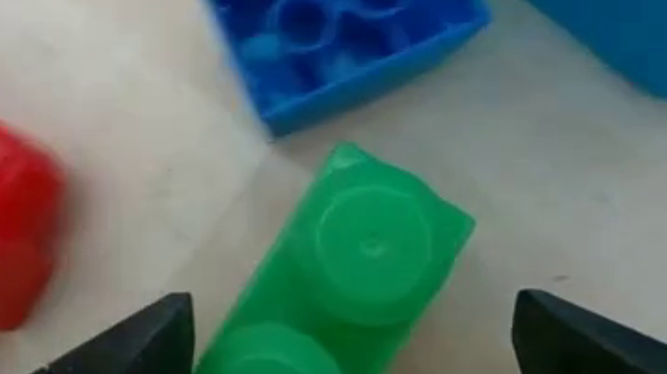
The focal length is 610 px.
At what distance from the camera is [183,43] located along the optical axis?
152mm

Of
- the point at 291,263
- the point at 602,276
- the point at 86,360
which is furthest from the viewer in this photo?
the point at 602,276

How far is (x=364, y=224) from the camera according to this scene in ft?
0.330

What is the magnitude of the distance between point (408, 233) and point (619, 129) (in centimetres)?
6.9

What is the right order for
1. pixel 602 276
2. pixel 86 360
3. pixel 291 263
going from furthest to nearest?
pixel 602 276, pixel 291 263, pixel 86 360

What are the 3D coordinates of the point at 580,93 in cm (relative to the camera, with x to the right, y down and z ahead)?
(5.6, -2.1, 14.2)

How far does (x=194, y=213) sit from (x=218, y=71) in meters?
0.036

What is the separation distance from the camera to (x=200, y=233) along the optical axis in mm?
141

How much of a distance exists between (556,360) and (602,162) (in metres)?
0.065

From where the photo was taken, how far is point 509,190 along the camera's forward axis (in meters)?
0.140

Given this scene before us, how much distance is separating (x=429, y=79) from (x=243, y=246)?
0.059 m

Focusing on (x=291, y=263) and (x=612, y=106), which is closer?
(x=291, y=263)

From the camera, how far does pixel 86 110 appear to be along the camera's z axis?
0.490ft

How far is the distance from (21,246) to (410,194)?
0.258ft

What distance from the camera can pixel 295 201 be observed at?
0.141 meters

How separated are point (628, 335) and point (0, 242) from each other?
0.109 m

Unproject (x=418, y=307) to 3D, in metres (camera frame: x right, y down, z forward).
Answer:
(0.014, 0.021, 0.104)

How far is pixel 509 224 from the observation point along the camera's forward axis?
0.139m

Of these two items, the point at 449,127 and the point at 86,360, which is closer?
the point at 86,360

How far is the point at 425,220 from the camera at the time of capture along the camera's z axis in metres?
0.101

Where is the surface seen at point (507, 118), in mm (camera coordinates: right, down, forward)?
(40, -16, 142)

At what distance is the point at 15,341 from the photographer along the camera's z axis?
0.134m

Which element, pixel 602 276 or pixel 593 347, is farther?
pixel 602 276
